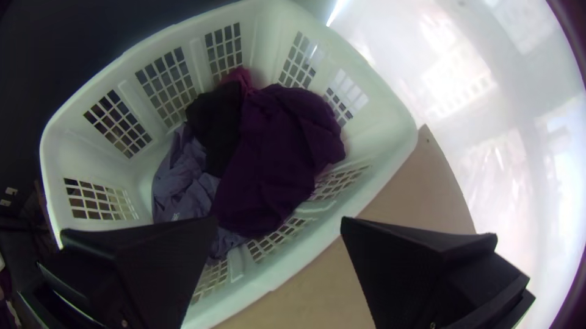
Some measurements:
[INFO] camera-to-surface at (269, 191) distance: 14.9 inches
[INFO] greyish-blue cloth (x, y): (184, 183)
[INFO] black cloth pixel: (216, 122)
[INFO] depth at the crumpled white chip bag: not in view
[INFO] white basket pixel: (269, 36)
